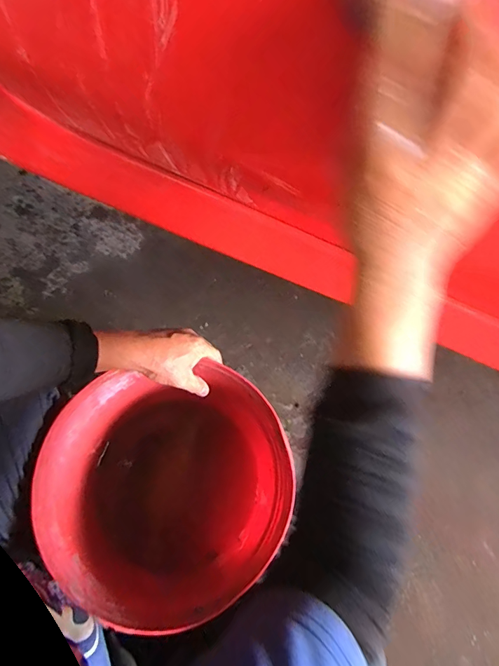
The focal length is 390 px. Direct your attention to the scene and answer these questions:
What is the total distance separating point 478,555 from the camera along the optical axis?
0.815 meters

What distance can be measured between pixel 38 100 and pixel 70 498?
47.4 centimetres

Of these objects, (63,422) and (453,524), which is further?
(453,524)

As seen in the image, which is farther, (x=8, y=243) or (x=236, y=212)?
(x=8, y=243)

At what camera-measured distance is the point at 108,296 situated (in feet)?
3.013

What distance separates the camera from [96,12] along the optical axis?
0.276 metres

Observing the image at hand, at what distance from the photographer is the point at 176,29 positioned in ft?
0.850

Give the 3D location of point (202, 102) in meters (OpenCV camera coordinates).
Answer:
(-0.035, -0.174, 0.294)

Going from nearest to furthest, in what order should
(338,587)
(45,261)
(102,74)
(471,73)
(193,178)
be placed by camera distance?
(471,73)
(338,587)
(102,74)
(193,178)
(45,261)

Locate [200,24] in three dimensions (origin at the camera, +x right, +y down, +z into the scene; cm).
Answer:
(-3.1, -19.7, 25.0)

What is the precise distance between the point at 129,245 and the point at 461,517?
0.985 m

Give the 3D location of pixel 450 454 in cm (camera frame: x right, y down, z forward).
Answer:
(46.0, 27.7, 89.1)

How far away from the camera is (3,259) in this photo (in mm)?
900

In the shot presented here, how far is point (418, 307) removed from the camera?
0.256 meters

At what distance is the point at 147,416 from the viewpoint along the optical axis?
0.725 meters

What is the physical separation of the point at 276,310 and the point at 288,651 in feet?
2.535

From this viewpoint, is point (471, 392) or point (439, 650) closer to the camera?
point (439, 650)

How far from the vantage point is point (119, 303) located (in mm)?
918

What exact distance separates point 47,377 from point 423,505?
0.802 metres

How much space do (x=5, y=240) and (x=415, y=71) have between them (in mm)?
992

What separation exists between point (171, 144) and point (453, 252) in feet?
0.824

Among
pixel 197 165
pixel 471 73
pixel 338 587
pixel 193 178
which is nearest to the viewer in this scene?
pixel 471 73

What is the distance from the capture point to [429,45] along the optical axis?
0.174m
